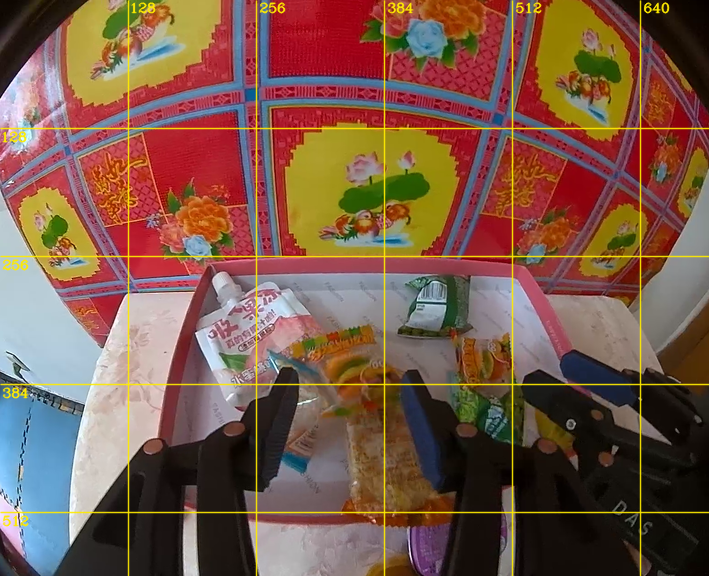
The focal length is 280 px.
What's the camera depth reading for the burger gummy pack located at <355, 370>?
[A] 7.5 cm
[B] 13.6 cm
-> [B]
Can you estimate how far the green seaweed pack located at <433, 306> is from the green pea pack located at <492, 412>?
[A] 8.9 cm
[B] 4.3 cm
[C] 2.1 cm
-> [A]
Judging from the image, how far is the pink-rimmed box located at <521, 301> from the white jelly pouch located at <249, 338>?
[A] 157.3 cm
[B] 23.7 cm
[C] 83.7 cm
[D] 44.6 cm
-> [B]
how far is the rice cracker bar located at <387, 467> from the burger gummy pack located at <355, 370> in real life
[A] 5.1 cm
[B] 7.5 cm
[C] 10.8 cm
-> [A]
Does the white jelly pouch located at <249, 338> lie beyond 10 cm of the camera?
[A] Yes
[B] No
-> [A]
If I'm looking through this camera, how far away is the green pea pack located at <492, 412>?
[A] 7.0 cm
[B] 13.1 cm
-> [B]
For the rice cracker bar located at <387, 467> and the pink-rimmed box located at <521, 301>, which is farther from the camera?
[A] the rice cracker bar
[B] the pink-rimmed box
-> [B]
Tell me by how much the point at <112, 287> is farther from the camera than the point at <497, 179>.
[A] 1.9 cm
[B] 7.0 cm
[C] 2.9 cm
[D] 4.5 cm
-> [C]
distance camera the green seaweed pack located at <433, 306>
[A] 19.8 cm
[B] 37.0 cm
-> [A]
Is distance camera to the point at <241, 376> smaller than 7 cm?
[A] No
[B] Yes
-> [A]
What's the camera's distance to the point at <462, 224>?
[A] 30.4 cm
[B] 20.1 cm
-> [B]
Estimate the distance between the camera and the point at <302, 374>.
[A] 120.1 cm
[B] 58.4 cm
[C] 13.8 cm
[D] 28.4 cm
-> [C]
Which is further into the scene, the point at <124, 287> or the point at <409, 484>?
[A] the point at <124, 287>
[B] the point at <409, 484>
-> [A]
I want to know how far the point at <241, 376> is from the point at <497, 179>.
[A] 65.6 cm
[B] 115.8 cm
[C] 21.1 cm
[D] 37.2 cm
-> [C]
